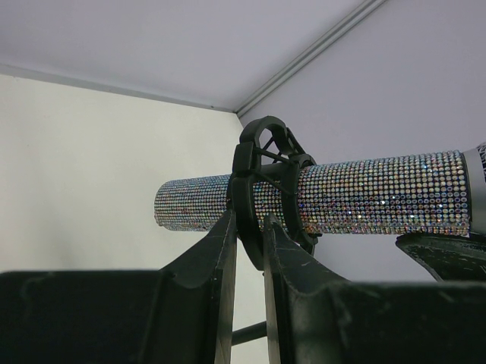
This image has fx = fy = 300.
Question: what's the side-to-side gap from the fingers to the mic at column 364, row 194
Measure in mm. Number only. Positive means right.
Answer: 56

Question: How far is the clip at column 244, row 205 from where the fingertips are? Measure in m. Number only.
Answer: 0.009

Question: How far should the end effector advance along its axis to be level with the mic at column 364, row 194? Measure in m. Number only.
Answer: 0.008

